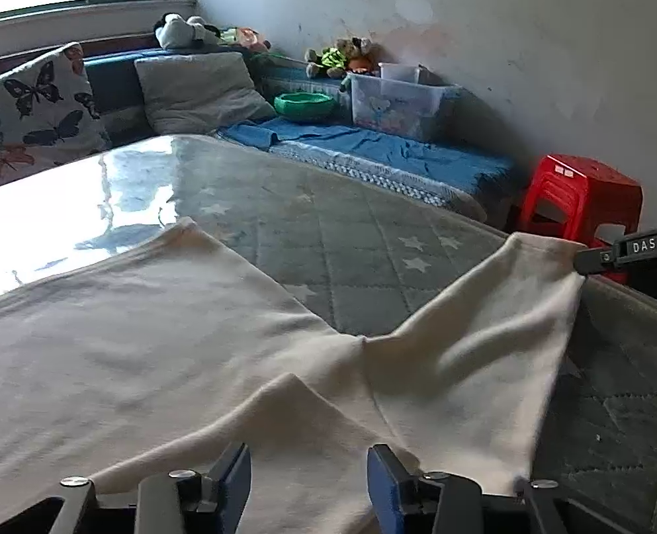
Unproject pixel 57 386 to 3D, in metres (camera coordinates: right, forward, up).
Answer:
(-0.140, 0.220, -0.058)

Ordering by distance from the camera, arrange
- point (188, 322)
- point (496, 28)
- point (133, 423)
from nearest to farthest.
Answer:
point (133, 423)
point (188, 322)
point (496, 28)

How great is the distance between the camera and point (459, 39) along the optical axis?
1973 millimetres

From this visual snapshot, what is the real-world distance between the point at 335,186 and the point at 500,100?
174.5 cm

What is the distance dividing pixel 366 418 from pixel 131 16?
3.084 metres

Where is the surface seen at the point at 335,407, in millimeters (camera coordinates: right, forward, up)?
(3, 211, -62)

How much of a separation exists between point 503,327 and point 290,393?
155 mm

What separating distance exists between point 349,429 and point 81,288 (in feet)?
0.689

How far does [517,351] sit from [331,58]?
7.558 ft

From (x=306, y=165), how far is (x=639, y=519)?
0.501 metres

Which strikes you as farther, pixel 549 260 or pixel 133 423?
pixel 549 260

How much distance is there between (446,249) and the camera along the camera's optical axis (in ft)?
1.352

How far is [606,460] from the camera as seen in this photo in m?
0.211

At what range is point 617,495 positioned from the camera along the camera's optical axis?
0.191 metres

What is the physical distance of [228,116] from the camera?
211.5 centimetres

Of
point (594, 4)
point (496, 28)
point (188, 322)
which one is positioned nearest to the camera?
point (188, 322)

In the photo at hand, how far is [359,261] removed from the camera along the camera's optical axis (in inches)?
14.75

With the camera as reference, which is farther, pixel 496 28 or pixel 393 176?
pixel 496 28

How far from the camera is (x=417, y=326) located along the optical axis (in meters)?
0.274

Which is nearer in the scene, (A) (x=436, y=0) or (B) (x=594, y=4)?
(B) (x=594, y=4)

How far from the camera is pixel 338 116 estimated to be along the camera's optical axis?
2.213 m

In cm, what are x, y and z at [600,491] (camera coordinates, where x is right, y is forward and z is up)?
(13.4, 19.3, -10.4)

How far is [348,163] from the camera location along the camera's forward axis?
170.6cm
